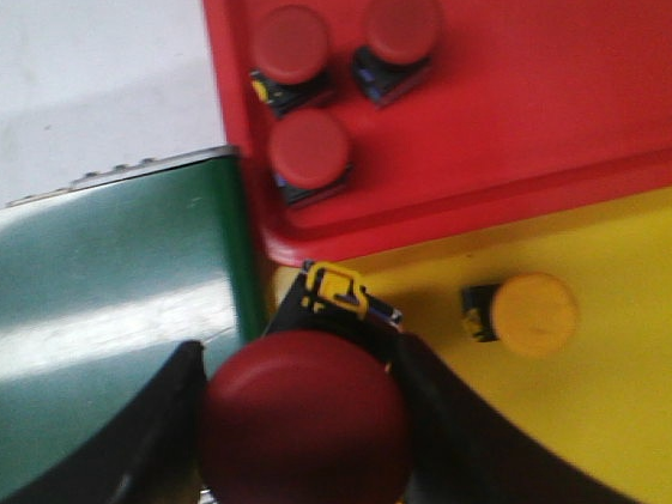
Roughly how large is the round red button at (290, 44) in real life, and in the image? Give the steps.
Real size ≈ 3.7 cm
Edges: (290, 6), (290, 84)
Size in pixels = 84 - 6 = 78 px
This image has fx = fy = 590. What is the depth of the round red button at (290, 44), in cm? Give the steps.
Distance from the camera = focal length * real size / size in pixels = 590 * 3.7 / 78 = 28.0 cm
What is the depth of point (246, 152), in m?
0.318
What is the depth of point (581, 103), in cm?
34.6
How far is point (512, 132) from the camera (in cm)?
34.5
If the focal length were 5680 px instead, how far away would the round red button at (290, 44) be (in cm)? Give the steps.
Distance from the camera = focal length * real size / size in pixels = 5680 * 3.7 / 78 = 269.4 cm
